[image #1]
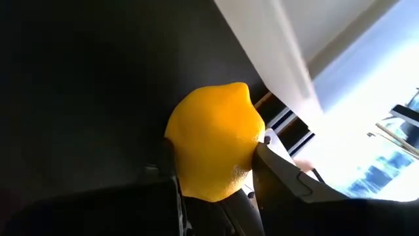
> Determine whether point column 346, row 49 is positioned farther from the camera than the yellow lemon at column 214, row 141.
yes
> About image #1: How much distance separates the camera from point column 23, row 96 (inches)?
4.0 in
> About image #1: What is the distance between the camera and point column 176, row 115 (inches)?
4.1 in
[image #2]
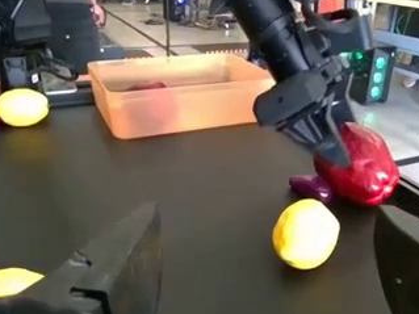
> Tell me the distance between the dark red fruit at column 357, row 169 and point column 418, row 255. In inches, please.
13.9 in
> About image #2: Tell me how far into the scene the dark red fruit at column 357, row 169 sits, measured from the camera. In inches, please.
16.3 in
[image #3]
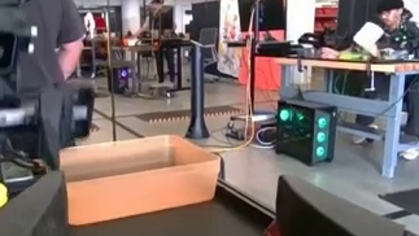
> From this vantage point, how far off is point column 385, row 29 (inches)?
138.0 in
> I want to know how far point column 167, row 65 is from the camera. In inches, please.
218.7 in
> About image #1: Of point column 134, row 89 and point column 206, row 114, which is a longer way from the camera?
point column 134, row 89
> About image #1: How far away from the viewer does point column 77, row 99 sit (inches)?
4.4 in
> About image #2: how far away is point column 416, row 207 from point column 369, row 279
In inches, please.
5.2 in
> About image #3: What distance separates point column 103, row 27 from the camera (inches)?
205.0 in
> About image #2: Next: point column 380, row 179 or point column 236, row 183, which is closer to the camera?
point column 380, row 179
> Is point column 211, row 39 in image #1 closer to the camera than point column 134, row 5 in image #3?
yes
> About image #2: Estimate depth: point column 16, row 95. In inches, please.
24.3 in
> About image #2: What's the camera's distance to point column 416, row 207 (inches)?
16.5 in
